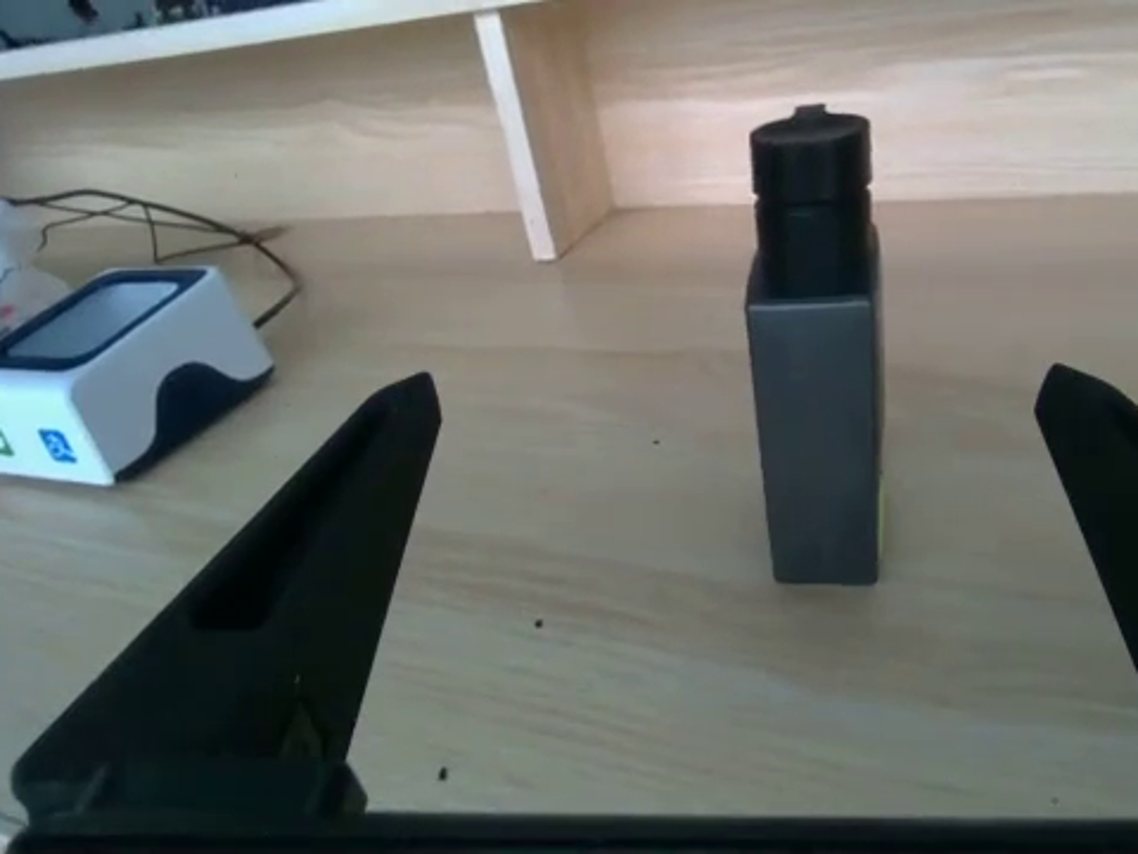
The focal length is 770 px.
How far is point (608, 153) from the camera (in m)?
0.576
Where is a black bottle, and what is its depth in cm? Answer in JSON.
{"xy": [814, 281], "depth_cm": 19.1}
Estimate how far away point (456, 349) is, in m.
0.431
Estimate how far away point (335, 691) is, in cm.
8.4
